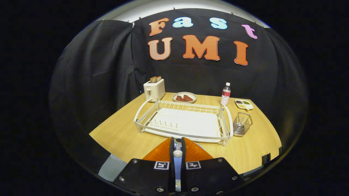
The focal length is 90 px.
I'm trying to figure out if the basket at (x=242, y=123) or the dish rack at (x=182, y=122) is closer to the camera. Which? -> The basket is nearer the lens.
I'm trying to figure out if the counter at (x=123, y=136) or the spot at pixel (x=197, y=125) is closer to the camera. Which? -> The counter at (x=123, y=136) is nearer the lens.
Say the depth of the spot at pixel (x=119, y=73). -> It's 73.7cm away.
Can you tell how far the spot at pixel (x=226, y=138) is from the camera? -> 25.4cm, roughly.
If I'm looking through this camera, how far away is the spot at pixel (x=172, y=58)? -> The depth is 79.8cm.
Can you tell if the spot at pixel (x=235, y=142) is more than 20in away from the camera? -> no
